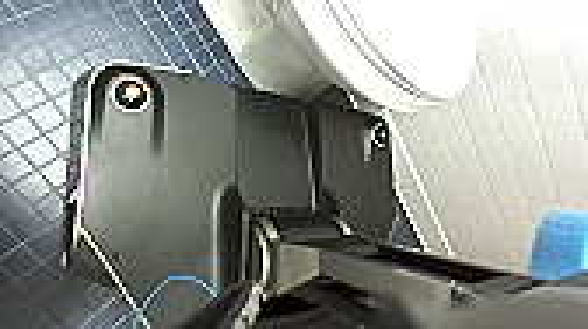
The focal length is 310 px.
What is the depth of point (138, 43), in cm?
72.5
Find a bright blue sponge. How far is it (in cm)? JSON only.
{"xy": [561, 250], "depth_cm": 38.6}
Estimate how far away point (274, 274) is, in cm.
45.1
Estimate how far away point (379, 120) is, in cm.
76.0
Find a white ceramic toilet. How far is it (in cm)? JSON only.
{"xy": [390, 47], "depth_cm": 49.5}
